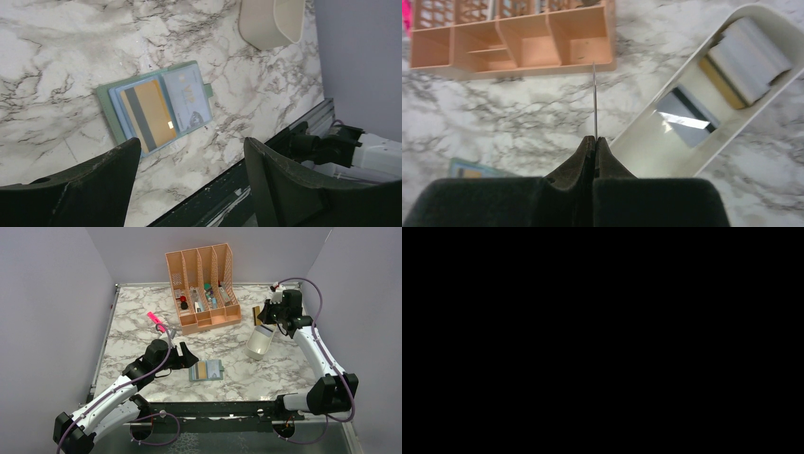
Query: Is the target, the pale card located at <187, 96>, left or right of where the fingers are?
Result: Left
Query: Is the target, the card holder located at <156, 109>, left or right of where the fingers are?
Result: Left
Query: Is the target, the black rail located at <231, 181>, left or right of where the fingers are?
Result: Right
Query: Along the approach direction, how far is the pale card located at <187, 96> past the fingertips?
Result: Around 13.5 centimetres
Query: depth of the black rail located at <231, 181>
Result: Around 39.2 centimetres
